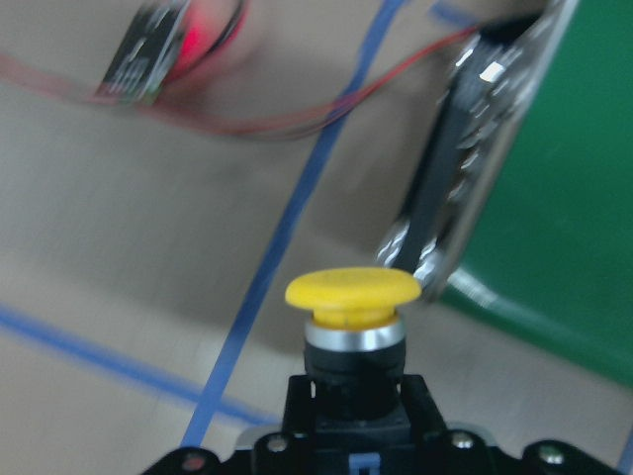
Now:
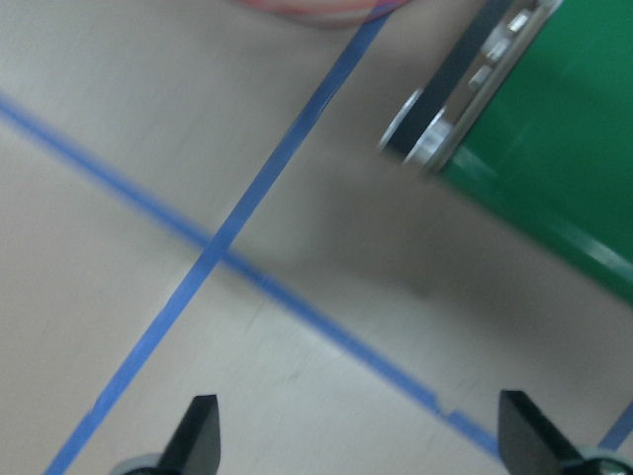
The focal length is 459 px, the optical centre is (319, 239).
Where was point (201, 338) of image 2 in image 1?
out of view
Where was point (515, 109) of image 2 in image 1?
[503, 225]
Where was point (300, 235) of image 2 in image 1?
[299, 347]
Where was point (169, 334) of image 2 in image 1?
out of view
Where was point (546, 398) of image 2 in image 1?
hidden
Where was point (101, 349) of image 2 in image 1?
out of view
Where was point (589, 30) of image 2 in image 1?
[555, 140]
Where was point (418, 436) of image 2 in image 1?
out of view
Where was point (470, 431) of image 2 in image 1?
out of view
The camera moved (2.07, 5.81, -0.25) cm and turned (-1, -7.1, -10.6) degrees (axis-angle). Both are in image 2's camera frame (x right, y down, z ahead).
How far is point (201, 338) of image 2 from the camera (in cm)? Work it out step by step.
Same point in image 1: out of view, so can't triangulate
Depth by eye ≈ 26.1 cm
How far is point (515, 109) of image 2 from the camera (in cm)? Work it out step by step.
Same point in image 1: (503, 225)
Lens distortion: small
With the camera's turn undone = (503, 225) rotated by (1, 7.1, 10.6) degrees = (573, 258)
Disparity in y = 258 - 109 = 149 px
Pixels from centre = 258 - 239 = 19 px
Depth = (focal length * move down - pixels from centre * move ahead) / disparity = (459 * 5.81 - 19 * (-0.25)) / 149 = (2666.79 - (-4.75)) / 149 = 2671.54 / 149 = 17.9 cm
